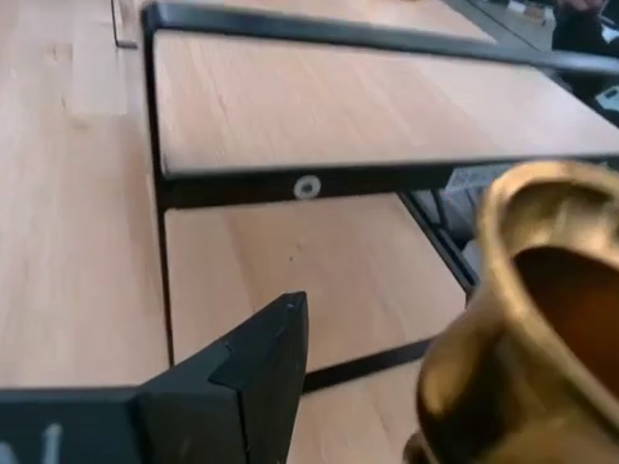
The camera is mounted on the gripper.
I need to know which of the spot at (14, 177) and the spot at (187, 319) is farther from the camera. the spot at (14, 177)
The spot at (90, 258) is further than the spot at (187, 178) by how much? 16.6 cm
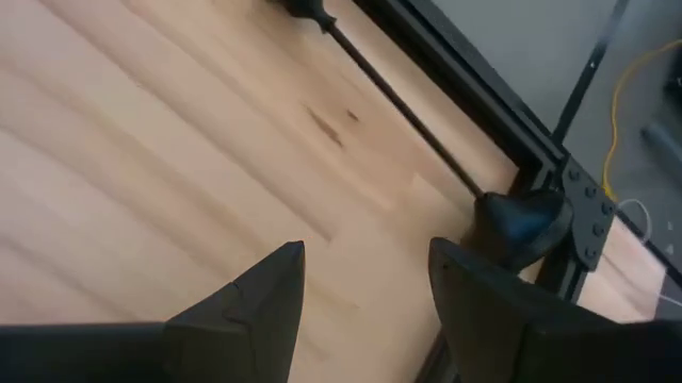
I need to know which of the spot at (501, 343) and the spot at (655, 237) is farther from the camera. the spot at (655, 237)
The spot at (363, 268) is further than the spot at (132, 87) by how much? 3.2 cm
